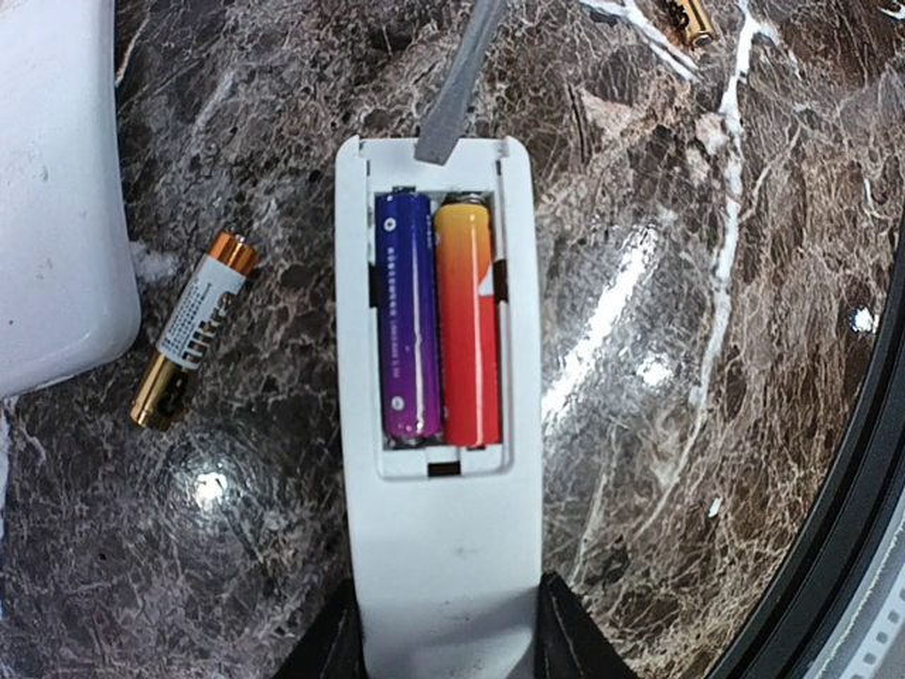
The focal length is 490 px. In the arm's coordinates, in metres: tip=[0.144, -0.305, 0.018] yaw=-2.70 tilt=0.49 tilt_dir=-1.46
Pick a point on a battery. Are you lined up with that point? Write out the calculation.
Battery: pixel (470, 340)
Going straight down, the gripper lands at: (452, 598)
Gap right in the image ≈ 0.001 m
Gap up in the image ≈ 0.054 m
Image right, in the arm's axes = (cos(yaw), sin(yaw)) = (cos(-2.70), sin(-2.70)) = (-0.904, -0.427)
Image up, in the arm's axes = (-sin(yaw), cos(yaw)) = (0.427, -0.904)
Move = gap right * image right + gap up * image up = 0.001 * (-0.904, -0.427) + 0.054 * (0.427, -0.904) = (0.022, -0.049) m
Target = tip + move = (0.144, -0.305) + (0.022, -0.049) = (0.166, -0.354) m
Length of the move = sqrt(0.022^2 + (-0.049)^2) = 0.054 m
Lined up (within 0.02 m)? 0.054 >= 0.02, so no
